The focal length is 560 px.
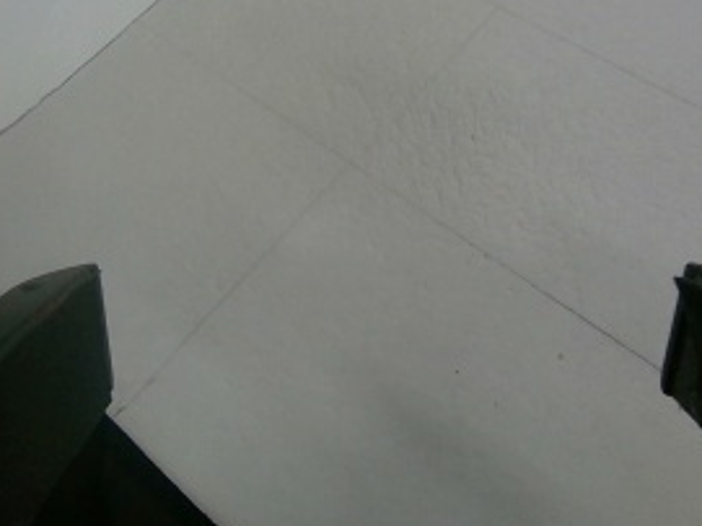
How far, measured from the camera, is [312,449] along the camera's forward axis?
0.15 metres

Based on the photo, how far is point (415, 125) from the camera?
197 mm

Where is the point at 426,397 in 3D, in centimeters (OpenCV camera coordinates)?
(2.1, 3.8, 16.0)

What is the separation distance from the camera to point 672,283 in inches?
6.80

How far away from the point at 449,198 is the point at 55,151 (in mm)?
139

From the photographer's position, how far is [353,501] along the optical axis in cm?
15.0

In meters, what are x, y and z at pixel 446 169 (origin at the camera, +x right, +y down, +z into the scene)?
(0.032, -0.031, 0.189)

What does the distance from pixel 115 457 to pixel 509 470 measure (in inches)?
4.24

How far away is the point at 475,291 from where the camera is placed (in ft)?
0.57

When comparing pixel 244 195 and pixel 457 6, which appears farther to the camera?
pixel 457 6

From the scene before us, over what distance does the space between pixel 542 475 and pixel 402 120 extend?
12.0 centimetres

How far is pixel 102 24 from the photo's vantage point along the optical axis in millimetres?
218

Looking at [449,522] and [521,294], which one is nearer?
[449,522]

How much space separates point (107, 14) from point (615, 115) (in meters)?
0.20

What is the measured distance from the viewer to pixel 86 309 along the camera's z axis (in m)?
0.08

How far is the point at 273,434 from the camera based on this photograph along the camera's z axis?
157mm

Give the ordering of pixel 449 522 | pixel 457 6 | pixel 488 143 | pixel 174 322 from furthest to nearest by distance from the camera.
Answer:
pixel 457 6 > pixel 488 143 > pixel 174 322 > pixel 449 522

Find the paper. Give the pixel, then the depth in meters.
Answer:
(32, 16), 0.221 meters
